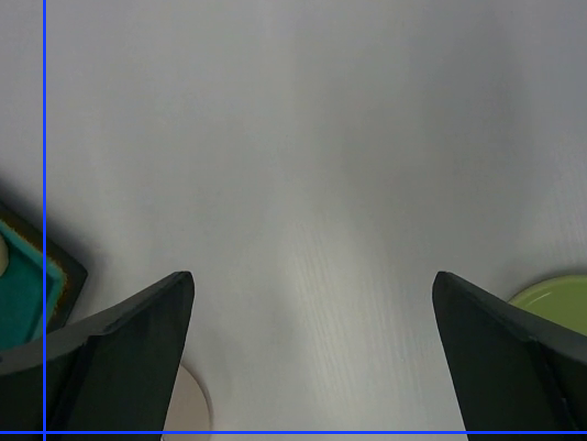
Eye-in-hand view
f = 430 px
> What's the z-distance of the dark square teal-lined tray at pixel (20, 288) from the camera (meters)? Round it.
0.44
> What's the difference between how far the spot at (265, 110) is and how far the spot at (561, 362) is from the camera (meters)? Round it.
0.26
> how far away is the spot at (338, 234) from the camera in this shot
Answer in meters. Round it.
0.32
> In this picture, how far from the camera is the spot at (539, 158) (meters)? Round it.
0.26
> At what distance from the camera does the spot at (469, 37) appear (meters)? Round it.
0.27
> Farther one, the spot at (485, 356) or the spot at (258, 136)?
spot at (258, 136)
